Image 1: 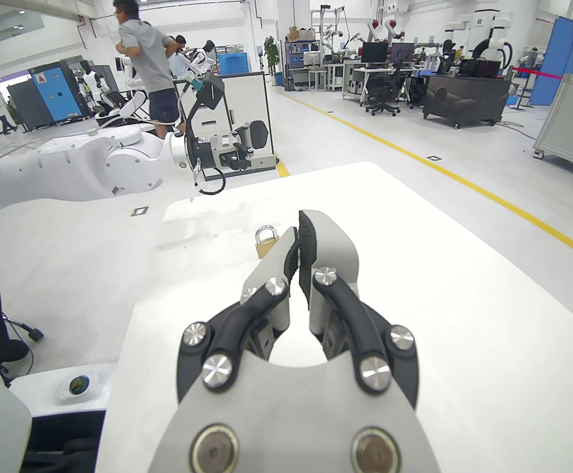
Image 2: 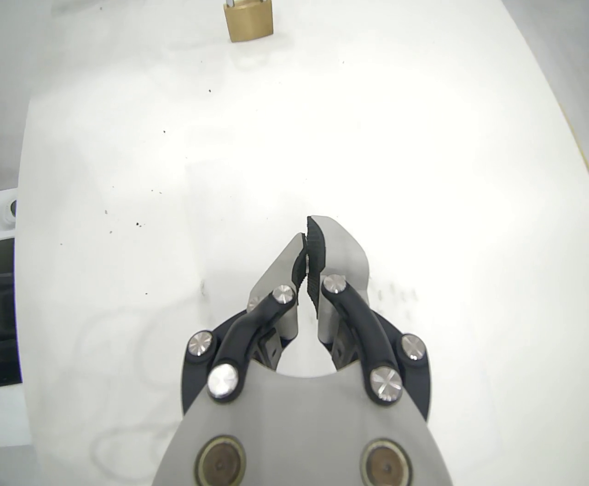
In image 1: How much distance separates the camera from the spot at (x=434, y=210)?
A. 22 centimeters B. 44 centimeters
B.
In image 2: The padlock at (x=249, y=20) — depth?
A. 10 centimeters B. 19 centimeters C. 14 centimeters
B.
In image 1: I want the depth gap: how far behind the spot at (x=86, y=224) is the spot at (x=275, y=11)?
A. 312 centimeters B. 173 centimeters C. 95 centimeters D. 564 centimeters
A.
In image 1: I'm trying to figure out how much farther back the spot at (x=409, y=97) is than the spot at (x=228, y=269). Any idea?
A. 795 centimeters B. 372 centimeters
B.
